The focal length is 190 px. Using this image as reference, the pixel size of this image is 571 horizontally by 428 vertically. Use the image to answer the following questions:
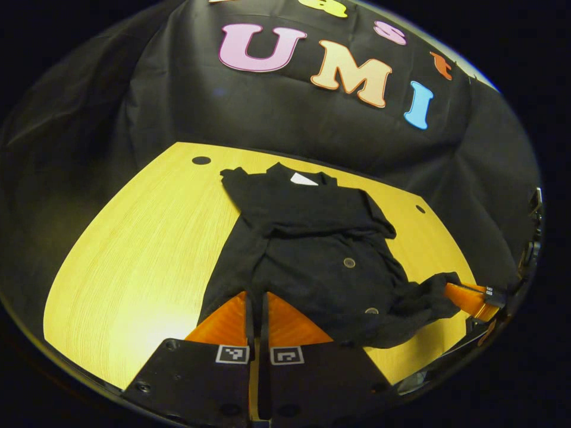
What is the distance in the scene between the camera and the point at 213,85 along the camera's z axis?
0.50 meters

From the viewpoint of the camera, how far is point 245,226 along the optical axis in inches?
11.08

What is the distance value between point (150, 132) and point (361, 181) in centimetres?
86.4

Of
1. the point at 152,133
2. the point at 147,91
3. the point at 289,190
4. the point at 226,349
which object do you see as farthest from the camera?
the point at 152,133

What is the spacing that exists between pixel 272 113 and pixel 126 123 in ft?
1.95

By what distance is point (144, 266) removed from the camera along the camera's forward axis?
0.615ft

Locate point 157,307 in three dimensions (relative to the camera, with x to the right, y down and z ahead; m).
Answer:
(-0.141, 0.123, 0.153)

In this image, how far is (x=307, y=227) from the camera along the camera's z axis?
0.950ft

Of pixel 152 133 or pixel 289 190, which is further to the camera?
pixel 152 133

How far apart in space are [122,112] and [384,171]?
1.18 m

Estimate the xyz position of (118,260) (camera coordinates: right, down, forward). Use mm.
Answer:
(-226, 73, 175)

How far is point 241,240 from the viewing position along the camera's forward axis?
259 millimetres

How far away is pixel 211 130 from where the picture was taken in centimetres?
62.1

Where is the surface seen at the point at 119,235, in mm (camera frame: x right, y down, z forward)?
(-252, 37, 205)

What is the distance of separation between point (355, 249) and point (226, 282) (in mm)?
211

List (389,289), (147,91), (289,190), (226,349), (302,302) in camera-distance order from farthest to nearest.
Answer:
1. (147,91)
2. (289,190)
3. (389,289)
4. (302,302)
5. (226,349)

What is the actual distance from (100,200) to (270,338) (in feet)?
2.44

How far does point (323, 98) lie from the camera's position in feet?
1.88

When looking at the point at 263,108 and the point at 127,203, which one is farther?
the point at 263,108

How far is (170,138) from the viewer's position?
61.8 centimetres

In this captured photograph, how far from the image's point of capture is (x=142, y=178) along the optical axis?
1.063 ft

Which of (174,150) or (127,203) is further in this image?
(174,150)

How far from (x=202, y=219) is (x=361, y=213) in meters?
0.28
